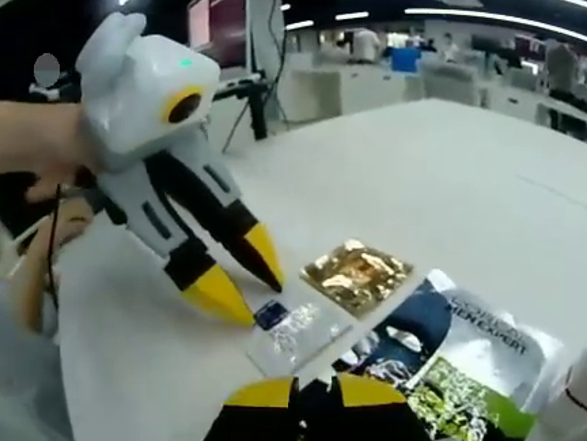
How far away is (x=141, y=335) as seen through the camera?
18.7 cm

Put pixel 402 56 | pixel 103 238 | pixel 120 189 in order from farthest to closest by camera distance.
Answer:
pixel 402 56, pixel 103 238, pixel 120 189

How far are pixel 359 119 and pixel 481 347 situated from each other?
2.009 ft

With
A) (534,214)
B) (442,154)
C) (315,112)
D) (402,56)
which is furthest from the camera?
(315,112)

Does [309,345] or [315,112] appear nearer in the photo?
[309,345]

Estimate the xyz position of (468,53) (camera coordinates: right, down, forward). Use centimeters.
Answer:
(270.7, -280.3, 346.3)

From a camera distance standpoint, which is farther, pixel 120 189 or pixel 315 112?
pixel 315 112

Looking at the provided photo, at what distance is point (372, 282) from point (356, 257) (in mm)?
31

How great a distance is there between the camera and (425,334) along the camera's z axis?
6.06 inches

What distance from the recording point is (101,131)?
0.12 metres

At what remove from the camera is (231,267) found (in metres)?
0.24

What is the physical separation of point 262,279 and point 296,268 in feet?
0.11

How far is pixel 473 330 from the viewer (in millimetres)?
147

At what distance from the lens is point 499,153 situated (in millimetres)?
415

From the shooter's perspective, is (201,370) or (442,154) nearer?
(201,370)

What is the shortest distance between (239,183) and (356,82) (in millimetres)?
2561

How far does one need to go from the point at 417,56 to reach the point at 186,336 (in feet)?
9.37

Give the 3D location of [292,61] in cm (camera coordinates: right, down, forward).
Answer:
(-4.1, -192.2, 312.0)

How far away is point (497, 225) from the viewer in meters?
0.24

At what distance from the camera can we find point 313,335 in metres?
0.17

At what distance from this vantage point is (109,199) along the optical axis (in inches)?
5.89

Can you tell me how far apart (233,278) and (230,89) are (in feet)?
1.26

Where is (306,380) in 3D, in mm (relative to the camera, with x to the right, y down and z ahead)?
(6, 90, 145)
